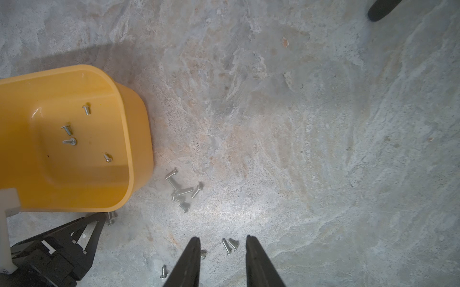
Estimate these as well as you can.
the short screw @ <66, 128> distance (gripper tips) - 325 millimetres
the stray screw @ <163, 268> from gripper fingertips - 257 millimetres
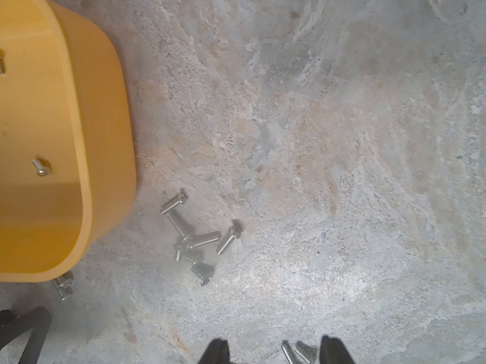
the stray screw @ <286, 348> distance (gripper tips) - 170 millimetres
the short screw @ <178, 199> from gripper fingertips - 164 millimetres
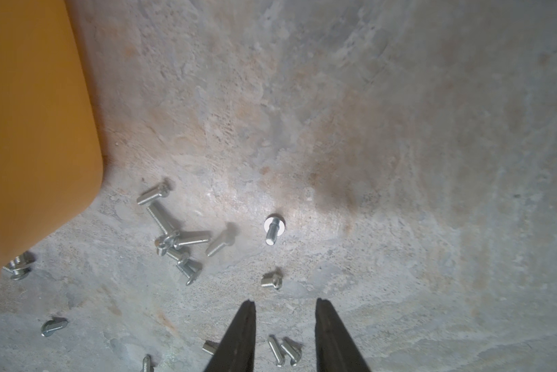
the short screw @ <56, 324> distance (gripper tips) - 238 millimetres
